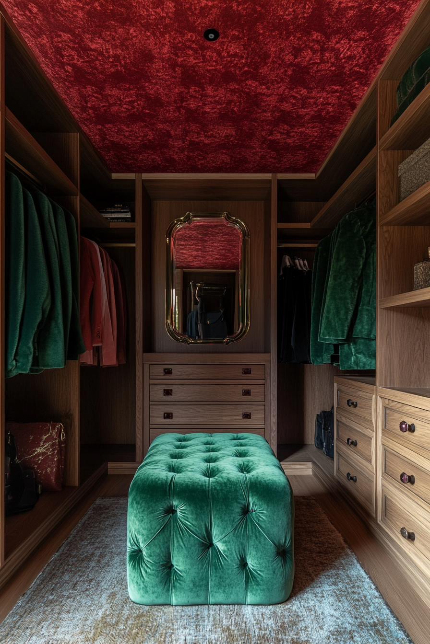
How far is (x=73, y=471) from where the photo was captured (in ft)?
8.07

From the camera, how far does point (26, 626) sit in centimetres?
134

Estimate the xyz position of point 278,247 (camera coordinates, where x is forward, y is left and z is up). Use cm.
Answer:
(354, -54, 64)

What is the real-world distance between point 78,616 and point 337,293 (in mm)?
1888

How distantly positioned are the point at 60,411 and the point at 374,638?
1.92m

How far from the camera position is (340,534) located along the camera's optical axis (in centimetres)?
202

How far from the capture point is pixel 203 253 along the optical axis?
3633 millimetres

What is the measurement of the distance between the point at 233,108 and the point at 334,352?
164cm

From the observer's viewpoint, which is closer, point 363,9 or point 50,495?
point 363,9

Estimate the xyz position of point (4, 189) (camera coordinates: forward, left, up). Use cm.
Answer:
(165, 83, 52)

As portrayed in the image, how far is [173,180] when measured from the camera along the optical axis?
3.27 metres

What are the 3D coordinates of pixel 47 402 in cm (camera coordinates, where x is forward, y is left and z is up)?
(251, 101, -49)

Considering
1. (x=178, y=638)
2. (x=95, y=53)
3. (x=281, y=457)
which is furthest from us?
(x=281, y=457)

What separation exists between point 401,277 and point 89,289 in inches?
74.6

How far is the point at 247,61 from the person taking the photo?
207 cm

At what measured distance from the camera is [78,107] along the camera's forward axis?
250 centimetres

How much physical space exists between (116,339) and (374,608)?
7.92ft

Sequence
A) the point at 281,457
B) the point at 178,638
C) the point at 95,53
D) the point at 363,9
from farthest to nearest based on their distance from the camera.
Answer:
the point at 281,457
the point at 95,53
the point at 363,9
the point at 178,638

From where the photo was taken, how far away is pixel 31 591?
5.05 ft

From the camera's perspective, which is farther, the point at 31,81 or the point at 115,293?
the point at 115,293

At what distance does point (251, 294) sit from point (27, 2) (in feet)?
8.03

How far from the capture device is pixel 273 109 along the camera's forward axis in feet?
8.18

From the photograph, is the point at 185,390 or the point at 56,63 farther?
the point at 185,390
